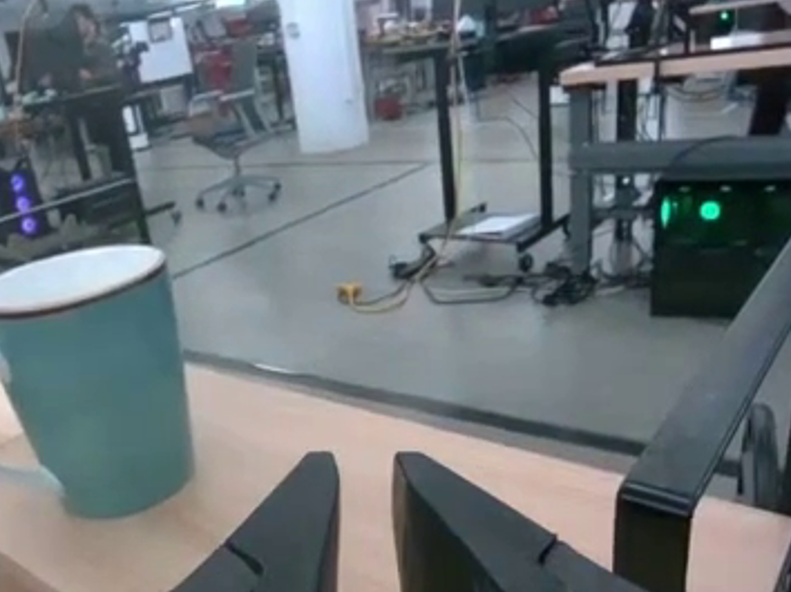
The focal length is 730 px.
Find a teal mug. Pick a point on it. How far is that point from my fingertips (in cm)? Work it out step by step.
Where the fingertips would meet: at (363, 474), depth ≈ 10.9 cm
Teal mug: at (79, 349), depth ≈ 33.6 cm
Ahead = object depth - fingertip depth = 33.6 - 10.9 = 22.7 cm
Right of the fingertips ≈ -10.9 cm
Down from the fingertips ≈ -1.9 cm
Distance = √(ahead² + right² + down²) = √(22.7² + (-10.9)² + (-1.9)²) = 25.3 cm
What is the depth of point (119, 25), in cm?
443.3
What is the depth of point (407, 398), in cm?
224.8
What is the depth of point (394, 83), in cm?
524.2
